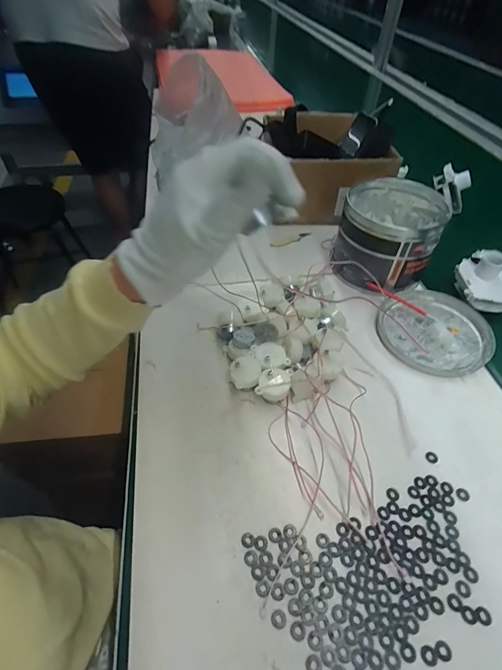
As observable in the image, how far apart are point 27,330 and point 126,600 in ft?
0.721

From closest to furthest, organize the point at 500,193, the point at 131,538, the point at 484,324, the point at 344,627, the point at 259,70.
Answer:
the point at 344,627
the point at 131,538
the point at 484,324
the point at 500,193
the point at 259,70

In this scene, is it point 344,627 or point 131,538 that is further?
point 131,538

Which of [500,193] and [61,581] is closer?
[61,581]

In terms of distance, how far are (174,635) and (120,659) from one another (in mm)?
36

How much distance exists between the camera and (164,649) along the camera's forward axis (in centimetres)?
23.3

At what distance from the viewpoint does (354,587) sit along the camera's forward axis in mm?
259

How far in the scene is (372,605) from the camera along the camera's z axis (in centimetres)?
25.2

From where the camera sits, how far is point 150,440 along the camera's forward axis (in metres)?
0.329

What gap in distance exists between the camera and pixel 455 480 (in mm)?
313

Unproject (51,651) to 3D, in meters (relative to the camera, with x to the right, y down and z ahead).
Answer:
(-0.120, 0.190, 0.210)

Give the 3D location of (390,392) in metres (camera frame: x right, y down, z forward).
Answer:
(0.147, 0.060, 0.368)

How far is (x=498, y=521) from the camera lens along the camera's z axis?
0.292 m

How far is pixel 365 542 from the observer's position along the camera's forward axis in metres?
0.279

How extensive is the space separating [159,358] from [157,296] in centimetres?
15.7

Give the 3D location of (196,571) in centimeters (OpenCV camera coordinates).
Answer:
(-4.1, 17.7, 26.2)

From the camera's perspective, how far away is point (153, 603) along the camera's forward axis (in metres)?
0.248

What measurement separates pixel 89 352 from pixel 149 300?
0.308 ft

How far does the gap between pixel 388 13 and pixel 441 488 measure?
5.533 ft

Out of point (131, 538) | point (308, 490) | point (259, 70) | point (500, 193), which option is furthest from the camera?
point (259, 70)

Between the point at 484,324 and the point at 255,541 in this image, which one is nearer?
the point at 255,541

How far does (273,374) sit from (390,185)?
317mm

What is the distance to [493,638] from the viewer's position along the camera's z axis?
0.242m
